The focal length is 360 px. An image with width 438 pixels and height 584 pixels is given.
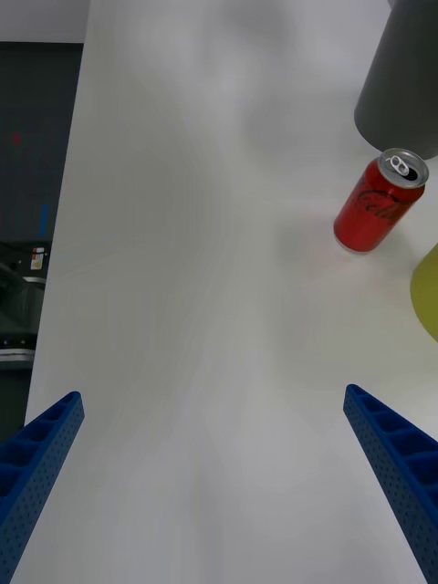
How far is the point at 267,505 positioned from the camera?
331 mm

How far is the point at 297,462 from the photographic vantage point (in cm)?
35.1

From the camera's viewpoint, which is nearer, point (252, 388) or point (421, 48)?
point (252, 388)

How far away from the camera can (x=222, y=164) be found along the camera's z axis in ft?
1.67

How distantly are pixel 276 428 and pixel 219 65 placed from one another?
0.58 metres

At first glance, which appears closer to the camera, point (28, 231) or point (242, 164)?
point (242, 164)

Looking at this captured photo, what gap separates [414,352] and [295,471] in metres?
0.20

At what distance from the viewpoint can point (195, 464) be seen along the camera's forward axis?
34.0 centimetres

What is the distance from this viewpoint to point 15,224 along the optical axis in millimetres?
1467

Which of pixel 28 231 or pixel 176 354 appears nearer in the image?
pixel 176 354

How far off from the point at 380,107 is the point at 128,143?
1.214 ft

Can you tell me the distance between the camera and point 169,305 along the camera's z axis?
0.41m

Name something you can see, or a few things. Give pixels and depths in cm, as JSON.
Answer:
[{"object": "gray bin", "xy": [402, 81], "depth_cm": 46.6}, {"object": "can", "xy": [376, 203], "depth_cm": 38.3}]

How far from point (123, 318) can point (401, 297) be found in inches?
13.28

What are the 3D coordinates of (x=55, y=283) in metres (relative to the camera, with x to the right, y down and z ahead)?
(-0.186, -0.013, 0.415)

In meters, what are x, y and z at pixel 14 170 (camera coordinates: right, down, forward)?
(-0.897, -0.557, 1.582)

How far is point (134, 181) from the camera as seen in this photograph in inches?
19.05

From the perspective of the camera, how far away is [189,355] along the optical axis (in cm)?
38.5
